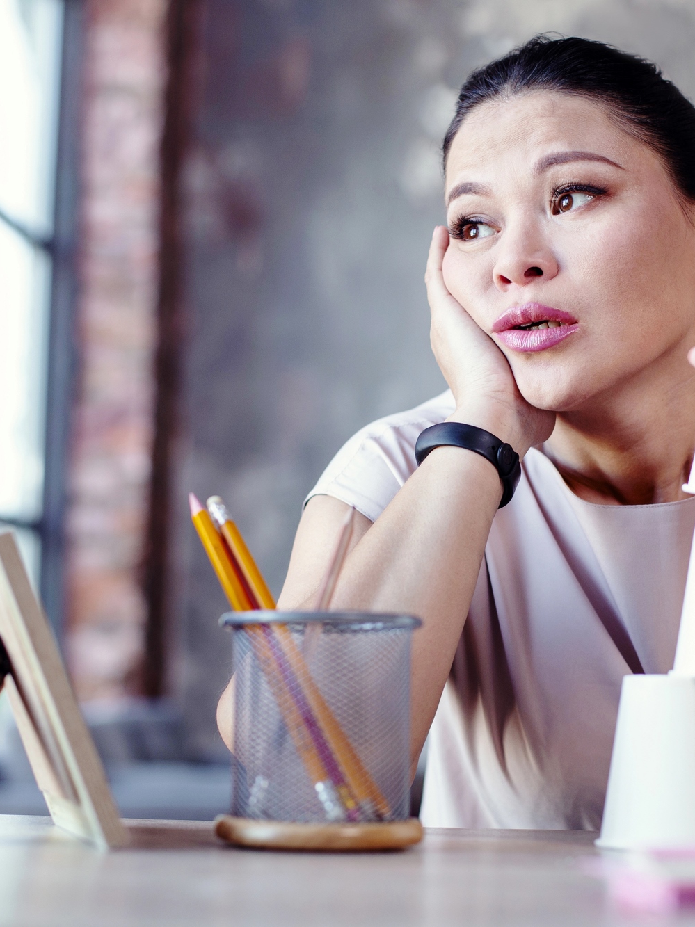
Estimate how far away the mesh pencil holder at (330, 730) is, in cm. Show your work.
Edge pixels: (318, 612), (318, 850)
True size across the view ≈ 12.0 cm
Apparent size = 850 − 612 = 238 px
Focal length ≈ 1210 px
Depth = focal length × true size ÷ apparent size = 1210 × 12.0 ÷ 238 = 61.0 cm
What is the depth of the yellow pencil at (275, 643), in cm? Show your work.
Edge pixels: (190, 495), (369, 821)
True size across the view ≈ 18.7 cm
Apparent size = √((369 − 190)² + (821 − 495)²) = 372 px
Depth = focal length × true size ÷ apparent size = 1210 × 18.7 ÷ 372 = 60.8 cm
